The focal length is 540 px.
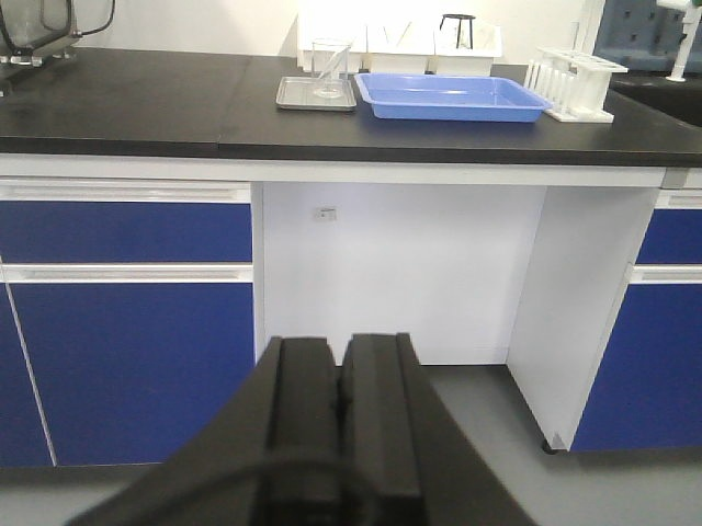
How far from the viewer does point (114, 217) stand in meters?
0.832

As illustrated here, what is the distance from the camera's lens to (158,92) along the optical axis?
101.2cm

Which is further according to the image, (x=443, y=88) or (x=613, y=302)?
(x=443, y=88)

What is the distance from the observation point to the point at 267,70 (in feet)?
4.066

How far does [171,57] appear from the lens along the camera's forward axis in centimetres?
132.3

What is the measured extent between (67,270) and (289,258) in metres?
0.528

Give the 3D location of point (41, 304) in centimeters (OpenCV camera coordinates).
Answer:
(-48.3, 10.4, 88.6)

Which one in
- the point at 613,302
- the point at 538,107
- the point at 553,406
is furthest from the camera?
the point at 553,406

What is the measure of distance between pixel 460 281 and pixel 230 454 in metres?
1.325

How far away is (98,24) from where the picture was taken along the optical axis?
1349 mm

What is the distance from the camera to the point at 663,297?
0.975 meters

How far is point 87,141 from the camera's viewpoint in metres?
0.758

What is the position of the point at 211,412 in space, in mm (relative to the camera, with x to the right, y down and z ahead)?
(-236, 323, 1014)

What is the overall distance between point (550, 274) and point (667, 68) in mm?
658

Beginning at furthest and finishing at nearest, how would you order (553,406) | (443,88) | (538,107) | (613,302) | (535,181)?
(553,406), (443,88), (613,302), (538,107), (535,181)

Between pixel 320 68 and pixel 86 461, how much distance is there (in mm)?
956

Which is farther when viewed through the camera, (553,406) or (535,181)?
(553,406)

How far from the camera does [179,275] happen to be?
886mm

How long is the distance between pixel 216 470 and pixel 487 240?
1297 millimetres

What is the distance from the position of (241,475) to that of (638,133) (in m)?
1.016

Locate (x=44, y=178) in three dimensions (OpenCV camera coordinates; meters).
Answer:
(-0.426, -0.091, 0.791)

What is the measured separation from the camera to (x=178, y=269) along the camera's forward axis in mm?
881

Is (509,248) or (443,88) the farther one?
(509,248)
